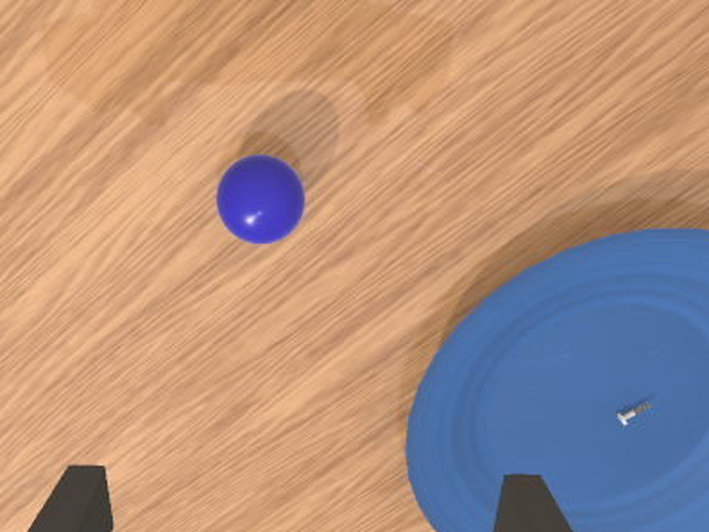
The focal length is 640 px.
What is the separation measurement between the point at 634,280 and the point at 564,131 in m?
0.084

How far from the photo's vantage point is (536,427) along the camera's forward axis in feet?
1.212

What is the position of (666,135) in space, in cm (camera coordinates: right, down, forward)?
(14.4, -6.0, 31.7)

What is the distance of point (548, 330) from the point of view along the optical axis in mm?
346

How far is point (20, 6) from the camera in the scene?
266 millimetres

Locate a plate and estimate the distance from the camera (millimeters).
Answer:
[613, 351], 355 millimeters

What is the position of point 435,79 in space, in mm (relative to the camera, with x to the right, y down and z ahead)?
(35, -82, 296)

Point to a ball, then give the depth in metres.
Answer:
(260, 199), 0.267 metres

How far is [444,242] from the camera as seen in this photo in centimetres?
32.6

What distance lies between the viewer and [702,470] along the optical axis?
38.8 cm

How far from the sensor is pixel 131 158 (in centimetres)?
29.4

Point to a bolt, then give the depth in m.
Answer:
[632, 412], 0.366 m

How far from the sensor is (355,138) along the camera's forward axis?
302 mm

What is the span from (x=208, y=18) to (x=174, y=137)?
5.3cm

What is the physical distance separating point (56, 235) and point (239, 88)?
0.114 metres

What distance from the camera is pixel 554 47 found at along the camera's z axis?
29.6cm
